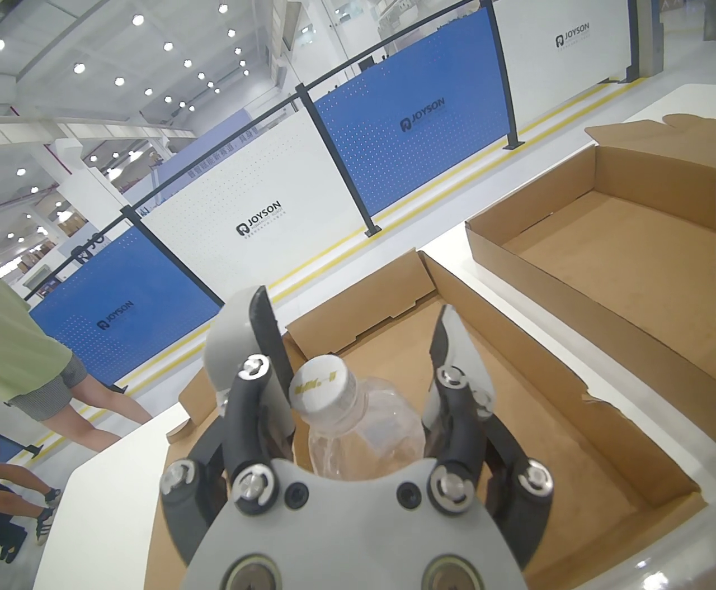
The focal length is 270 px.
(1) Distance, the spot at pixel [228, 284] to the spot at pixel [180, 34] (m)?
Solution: 3.213 metres
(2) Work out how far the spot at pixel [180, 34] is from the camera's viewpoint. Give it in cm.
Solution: Looks like 287.6 centimetres.
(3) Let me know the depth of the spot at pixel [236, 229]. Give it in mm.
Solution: 2120 millimetres or so.
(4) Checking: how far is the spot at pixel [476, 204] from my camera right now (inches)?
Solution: Looks like 75.9 inches.
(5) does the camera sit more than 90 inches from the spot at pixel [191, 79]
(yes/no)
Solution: Yes.
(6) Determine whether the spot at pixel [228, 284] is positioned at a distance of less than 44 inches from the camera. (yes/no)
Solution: No.
